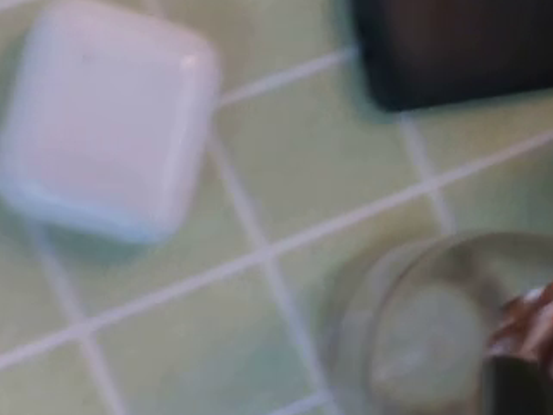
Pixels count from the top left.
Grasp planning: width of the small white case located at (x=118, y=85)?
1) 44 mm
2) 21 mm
1
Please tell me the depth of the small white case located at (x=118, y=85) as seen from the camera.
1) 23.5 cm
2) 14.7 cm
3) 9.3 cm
1
